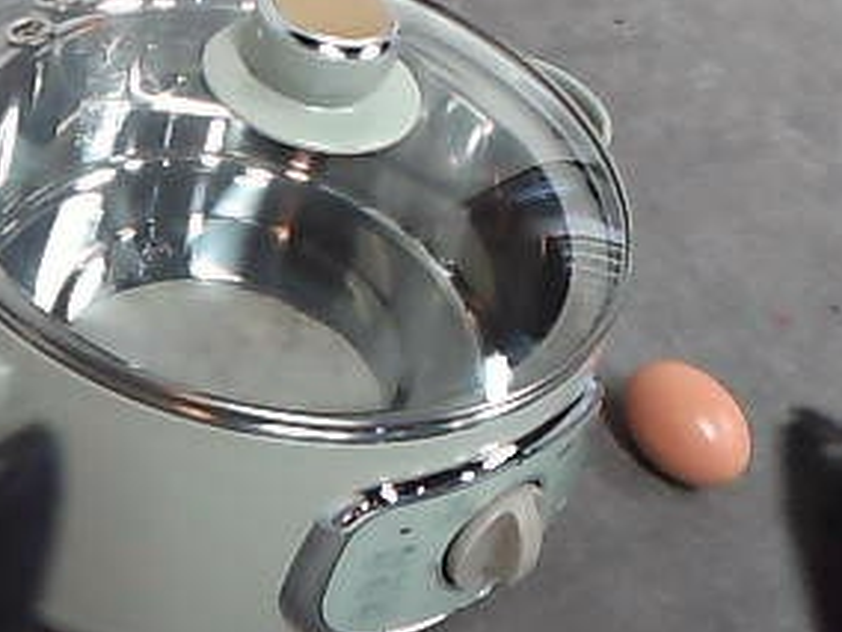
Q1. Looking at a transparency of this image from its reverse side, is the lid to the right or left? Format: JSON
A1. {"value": "right"}

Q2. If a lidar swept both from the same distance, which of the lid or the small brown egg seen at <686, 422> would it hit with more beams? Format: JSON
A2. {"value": "the lid"}

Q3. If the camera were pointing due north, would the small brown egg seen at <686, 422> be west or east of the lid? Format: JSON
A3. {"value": "east"}

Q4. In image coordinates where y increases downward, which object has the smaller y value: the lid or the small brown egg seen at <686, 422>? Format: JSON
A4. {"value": "the lid"}

